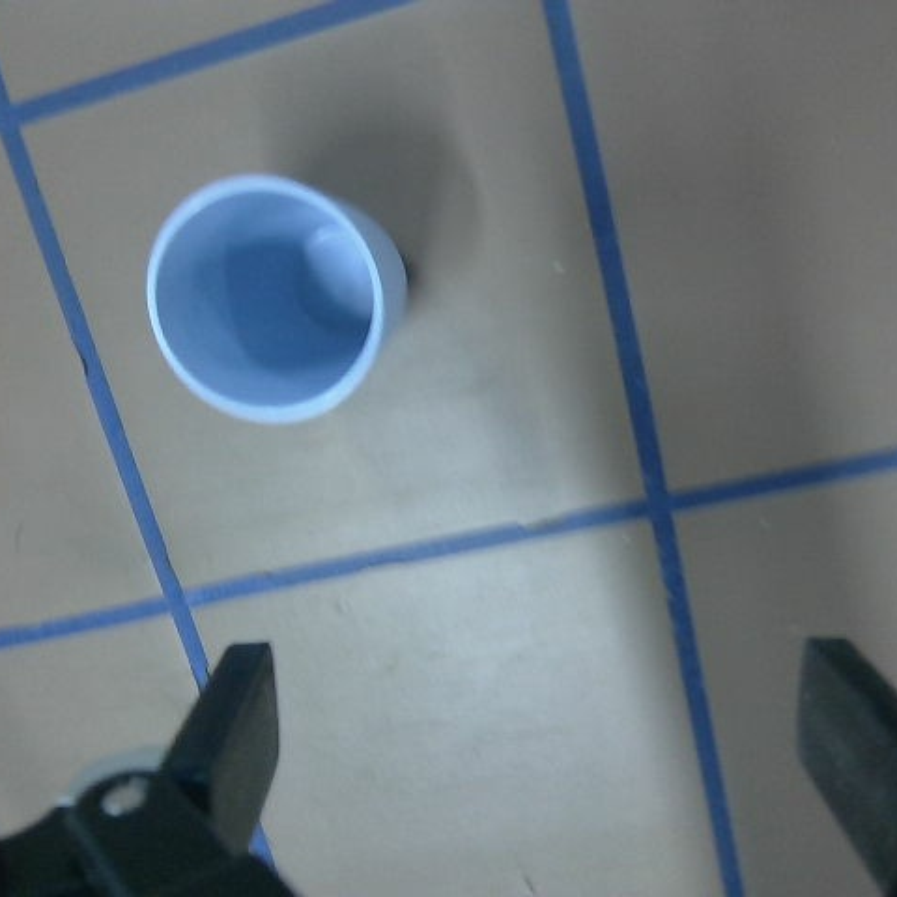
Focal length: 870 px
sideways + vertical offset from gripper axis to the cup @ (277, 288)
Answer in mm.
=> 101mm left and 59mm up
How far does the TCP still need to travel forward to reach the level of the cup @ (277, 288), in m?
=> 0.231m
